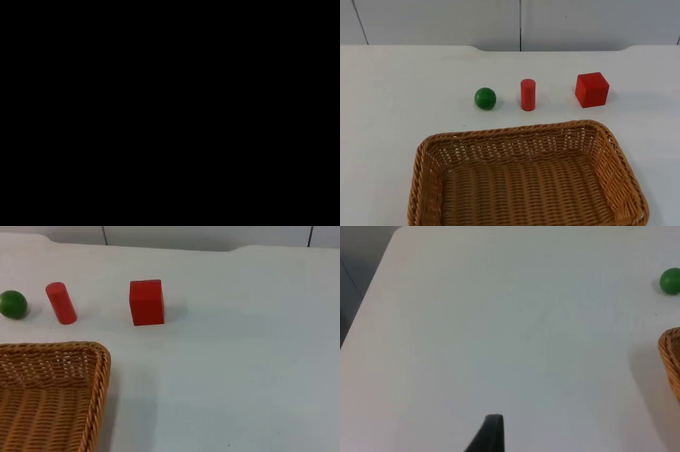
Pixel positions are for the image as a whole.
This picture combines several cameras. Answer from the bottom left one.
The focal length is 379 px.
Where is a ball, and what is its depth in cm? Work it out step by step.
Pixel: (12, 304)
Endpoints: (14, 290), (14, 319)
Size in the image = 319 - 290 = 29 px
Actual size ≈ 4.5 cm
Distance = focal length * actual size / size in the image = 379 * 4.5 / 29 = 58.8 cm
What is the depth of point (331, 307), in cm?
60.2
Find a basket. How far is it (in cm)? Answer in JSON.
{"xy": [96, 395], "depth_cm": 42.0}
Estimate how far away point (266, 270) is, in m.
0.678
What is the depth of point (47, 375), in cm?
48.7
